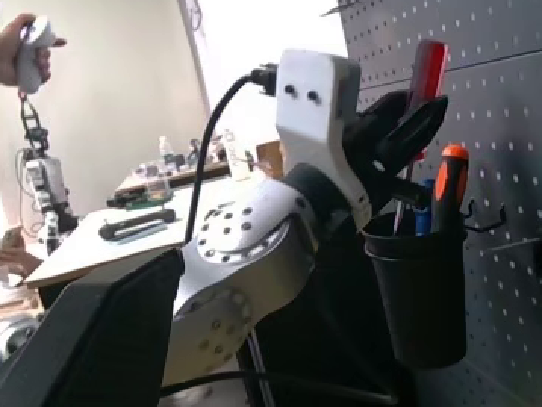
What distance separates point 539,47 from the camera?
0.345m

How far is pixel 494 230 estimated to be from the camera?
0.453 metres

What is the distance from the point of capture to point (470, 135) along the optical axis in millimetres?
453

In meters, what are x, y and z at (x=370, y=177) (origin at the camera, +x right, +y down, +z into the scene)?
(0.061, -0.016, 0.361)

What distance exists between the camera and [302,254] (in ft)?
1.069

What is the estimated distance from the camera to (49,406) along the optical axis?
0.213 ft

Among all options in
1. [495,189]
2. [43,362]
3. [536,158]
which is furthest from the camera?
[495,189]

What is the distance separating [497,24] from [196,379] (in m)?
0.292

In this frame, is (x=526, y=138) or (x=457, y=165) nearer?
(x=526, y=138)

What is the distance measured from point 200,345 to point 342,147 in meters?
0.139

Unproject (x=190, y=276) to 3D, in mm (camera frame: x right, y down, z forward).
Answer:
(-40, 37, 304)

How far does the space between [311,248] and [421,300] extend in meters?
0.145

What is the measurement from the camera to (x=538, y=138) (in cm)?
36.8

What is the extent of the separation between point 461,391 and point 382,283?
24.9 centimetres

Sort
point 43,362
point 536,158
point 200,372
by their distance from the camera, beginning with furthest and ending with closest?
1. point 536,158
2. point 200,372
3. point 43,362

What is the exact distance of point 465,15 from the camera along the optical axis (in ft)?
1.378

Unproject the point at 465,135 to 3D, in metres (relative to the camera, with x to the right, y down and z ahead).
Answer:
(0.155, -0.054, 0.461)

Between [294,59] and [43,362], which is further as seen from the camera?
[294,59]

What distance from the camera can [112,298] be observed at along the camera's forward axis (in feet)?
0.264

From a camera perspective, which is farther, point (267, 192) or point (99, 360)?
point (267, 192)

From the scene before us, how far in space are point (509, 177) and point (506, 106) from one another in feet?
0.171

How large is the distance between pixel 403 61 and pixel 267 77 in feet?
0.815

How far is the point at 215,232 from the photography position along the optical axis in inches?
12.75
